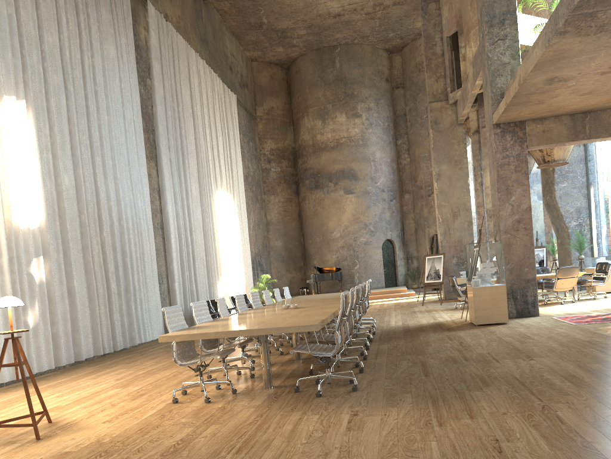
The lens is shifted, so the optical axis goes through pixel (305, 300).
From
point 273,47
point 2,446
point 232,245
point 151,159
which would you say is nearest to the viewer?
point 2,446

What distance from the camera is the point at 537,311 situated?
10412mm

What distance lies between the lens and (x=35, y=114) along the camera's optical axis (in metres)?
8.71

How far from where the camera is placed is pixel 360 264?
2431 cm

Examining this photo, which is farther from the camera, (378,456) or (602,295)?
(602,295)

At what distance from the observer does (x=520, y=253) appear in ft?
34.1

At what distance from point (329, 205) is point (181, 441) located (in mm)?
21165

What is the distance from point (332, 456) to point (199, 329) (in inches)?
98.3

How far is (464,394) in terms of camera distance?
189 inches

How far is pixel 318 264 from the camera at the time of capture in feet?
82.7

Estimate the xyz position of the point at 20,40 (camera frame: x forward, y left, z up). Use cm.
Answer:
(859, 467, 426)

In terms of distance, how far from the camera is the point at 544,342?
7.24 metres

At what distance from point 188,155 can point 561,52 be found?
1089cm

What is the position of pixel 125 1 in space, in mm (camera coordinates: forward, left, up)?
(12306, 4236, 7006)

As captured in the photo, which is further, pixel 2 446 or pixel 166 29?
pixel 166 29

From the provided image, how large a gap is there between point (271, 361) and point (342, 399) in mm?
2926

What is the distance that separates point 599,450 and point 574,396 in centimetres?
133

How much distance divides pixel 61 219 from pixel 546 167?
41.6ft

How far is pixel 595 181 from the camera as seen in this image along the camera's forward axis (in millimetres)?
26737

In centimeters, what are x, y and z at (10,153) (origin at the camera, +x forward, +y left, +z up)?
(806, 453, 225)

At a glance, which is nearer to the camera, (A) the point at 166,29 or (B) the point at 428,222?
(A) the point at 166,29

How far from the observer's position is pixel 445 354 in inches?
278

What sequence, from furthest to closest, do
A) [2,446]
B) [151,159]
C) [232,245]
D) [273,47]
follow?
[273,47], [232,245], [151,159], [2,446]
